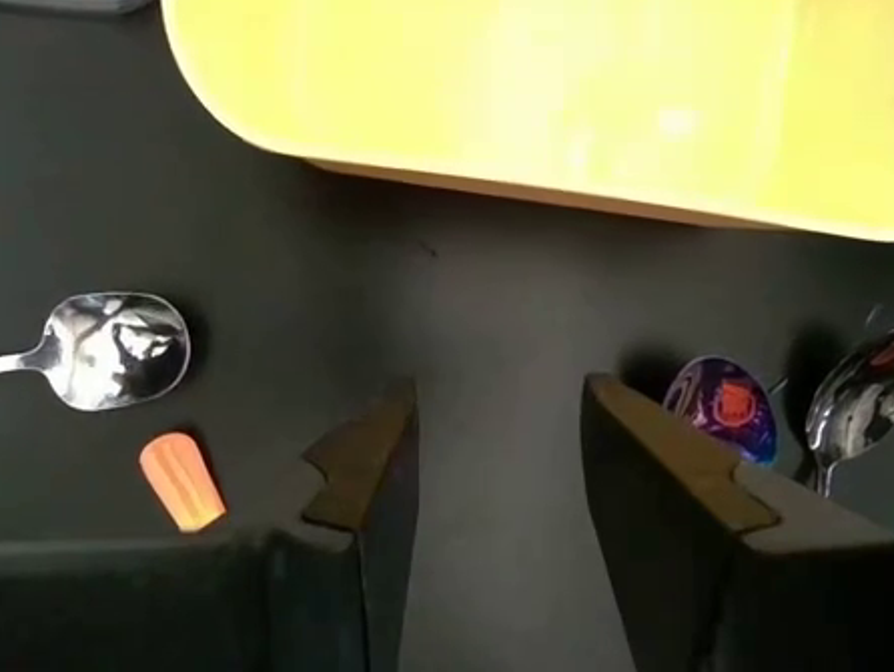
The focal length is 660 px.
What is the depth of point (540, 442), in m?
0.23
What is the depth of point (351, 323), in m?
0.22
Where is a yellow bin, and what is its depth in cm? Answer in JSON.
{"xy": [664, 83], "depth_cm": 22.8}
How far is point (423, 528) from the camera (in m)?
0.23
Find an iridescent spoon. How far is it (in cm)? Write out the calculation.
Location: (718, 398)
Endpoints: (680, 373), (774, 431)
Apparent span = √((774 - 680)² + (431 - 373)²) = 110 px
Physical span ≈ 3.7 cm
Depth = focal length · physical span / apparent span = 660 · 3.7 / 110 = 22.2 cm
